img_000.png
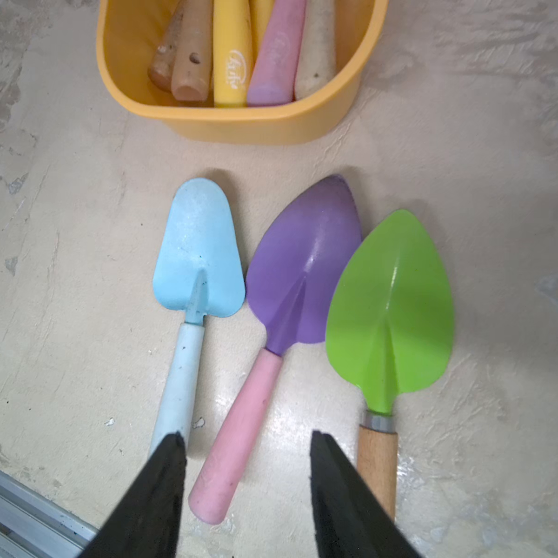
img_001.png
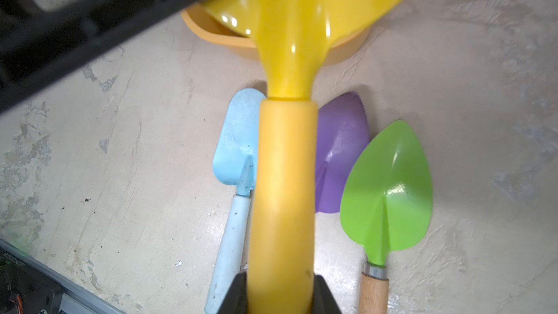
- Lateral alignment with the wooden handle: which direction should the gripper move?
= right
